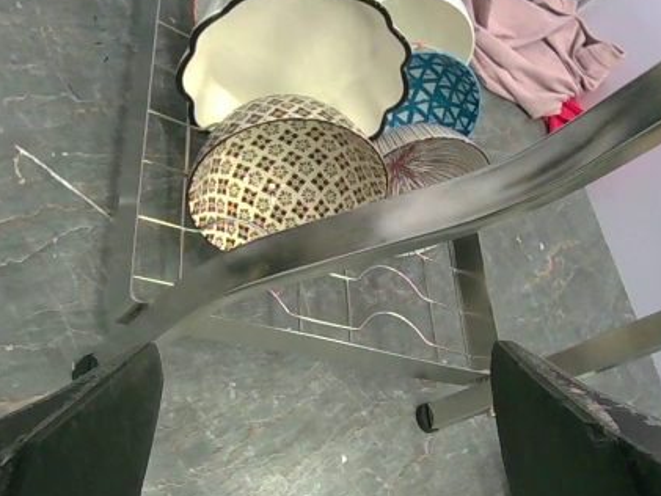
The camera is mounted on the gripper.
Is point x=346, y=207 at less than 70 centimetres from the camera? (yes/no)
Yes.
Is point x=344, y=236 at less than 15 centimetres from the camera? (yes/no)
No.
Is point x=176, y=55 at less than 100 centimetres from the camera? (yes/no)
Yes.
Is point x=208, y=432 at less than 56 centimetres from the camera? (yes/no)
Yes.
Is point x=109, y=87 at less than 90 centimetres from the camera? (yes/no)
Yes.
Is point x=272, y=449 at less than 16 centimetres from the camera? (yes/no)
No.
